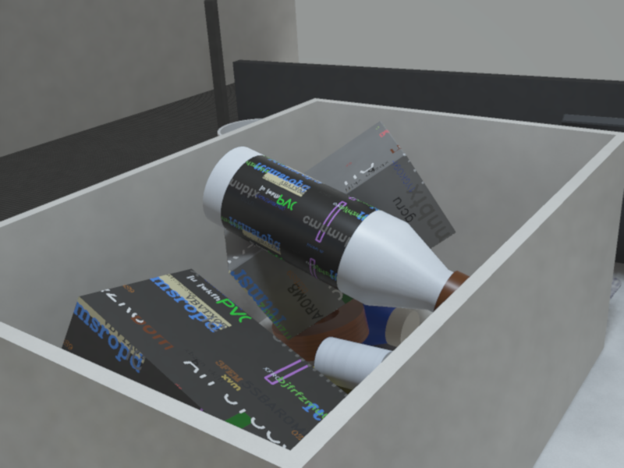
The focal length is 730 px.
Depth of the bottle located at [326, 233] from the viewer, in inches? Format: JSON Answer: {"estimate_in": 16.6}
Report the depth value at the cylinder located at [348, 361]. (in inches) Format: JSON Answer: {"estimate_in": 16.7}
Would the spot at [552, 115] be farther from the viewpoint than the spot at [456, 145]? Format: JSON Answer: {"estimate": true}
